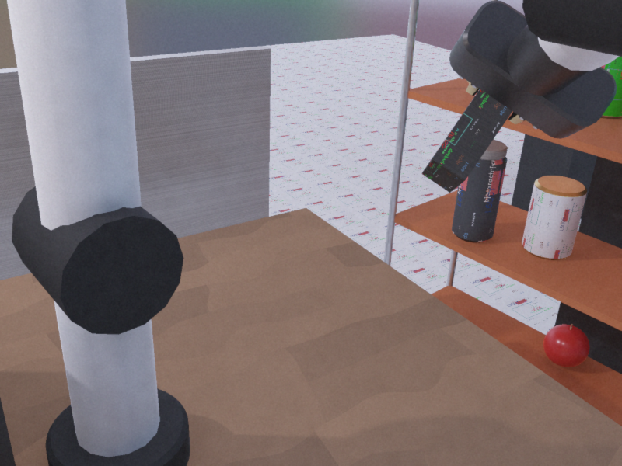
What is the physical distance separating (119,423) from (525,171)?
7.983ft

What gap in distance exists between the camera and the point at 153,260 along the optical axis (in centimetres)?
41.4

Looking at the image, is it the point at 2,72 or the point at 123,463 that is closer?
the point at 123,463

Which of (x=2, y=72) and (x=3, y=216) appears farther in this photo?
(x=3, y=216)

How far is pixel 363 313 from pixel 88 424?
33.4cm

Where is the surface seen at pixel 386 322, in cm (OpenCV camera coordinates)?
(8.0, 9.6, 70.4)

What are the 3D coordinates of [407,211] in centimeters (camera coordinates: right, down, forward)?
(16.5, -3.6, 112.4)

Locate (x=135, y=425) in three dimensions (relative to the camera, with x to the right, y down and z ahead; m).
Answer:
(-0.126, 0.139, 0.475)

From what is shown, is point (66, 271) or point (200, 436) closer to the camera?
point (66, 271)

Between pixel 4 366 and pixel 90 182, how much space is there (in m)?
0.321

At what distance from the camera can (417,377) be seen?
625 mm

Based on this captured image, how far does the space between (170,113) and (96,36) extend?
1.892 feet

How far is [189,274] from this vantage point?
30.57 inches

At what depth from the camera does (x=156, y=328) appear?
2.225 feet

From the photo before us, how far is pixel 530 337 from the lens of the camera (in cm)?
117.7

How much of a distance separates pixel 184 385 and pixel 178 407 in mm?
76

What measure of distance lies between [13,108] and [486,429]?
64.9 cm

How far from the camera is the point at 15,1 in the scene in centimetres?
34.1

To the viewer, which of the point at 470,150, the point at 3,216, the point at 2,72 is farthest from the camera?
the point at 3,216

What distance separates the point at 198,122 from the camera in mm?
948

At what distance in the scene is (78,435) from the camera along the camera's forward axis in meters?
0.482

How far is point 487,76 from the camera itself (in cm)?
54.3

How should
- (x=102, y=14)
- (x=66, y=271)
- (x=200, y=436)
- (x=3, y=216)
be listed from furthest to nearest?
(x=3, y=216)
(x=200, y=436)
(x=66, y=271)
(x=102, y=14)
